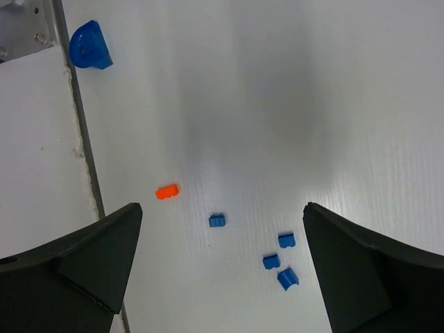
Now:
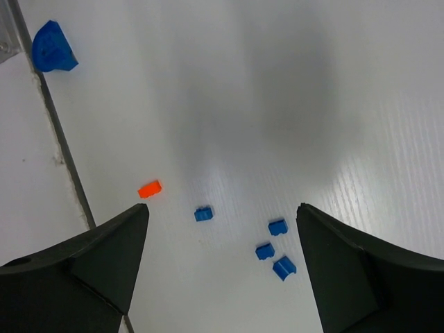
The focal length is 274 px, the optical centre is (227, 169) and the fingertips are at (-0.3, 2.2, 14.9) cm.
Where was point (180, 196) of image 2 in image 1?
[196, 201]
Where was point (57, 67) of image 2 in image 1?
[93, 65]
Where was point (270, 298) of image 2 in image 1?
[271, 306]
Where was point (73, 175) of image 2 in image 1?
[90, 169]
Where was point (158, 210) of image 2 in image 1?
[174, 213]
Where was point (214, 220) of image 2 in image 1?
[226, 228]
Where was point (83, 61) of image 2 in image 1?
[117, 61]
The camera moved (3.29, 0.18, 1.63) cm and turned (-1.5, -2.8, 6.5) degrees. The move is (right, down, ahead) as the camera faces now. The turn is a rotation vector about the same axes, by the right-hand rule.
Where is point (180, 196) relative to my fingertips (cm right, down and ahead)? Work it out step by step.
Match in image 1: (196, 201)
Lens distortion: small
With the camera's turn undone = (196, 201) rotated by (1.5, 2.8, -6.5) degrees = (213, 196)
Parallax in x = 213 − 180 = 33 px
Pixels from centre = 213 − 227 = -14 px
Depth = (focal length × move right − pixels from centre × move ahead) / parallax = (274 × 3.29 − (-14) × 1.63) / 33 = (901.46 − (-22.82)) / 33 = 924.28 / 33 = 28.0 cm
Right of the camera = (x − centre x) × depth / focal length = (180 − 227) × 28.0 / 274 = -4.8 cm
Down from the camera = (y − centre y) × depth / focal length = (196 − 169) × 28.0 / 274 = 2.8 cm
From the fingertips = (right, down, depth) − fingertips = (-4.8, 2.8, 28.0) − (-0.3, 2.2, 14.9) = (-4.5, 0.6, 13.1) cm
Is that point where the fingertips would close? no
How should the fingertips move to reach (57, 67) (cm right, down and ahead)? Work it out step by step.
Match in image 1: (93, 65)
Lens distortion: small
With the camera's turn undone = (93, 65) rotated by (1.5, 2.8, -6.5) degrees = (97, 74)
Parallax in x = 97 − 57 = 40 px
Pixels from centre = 97 − 227 = -130 px
Depth = (focal length × move right − pixels from centre × move ahead) / parallax = (274 × 3.29 − (-130) × 1.63) / 40 = (901.46 − (-211.9)) / 40 = 1113.36 / 40 = 27.8 cm
Right of the camera ≈ -17.5 cm
Down from the camera ≈ -10.5 cm
From the fingertips = (right, down, depth) − fingertips = (-17.5, -10.5, 27.8) − (-0.3, 2.2, 14.9) = (-17.2, -12.7, 12.9) cm
Is that point where the fingertips would close? no
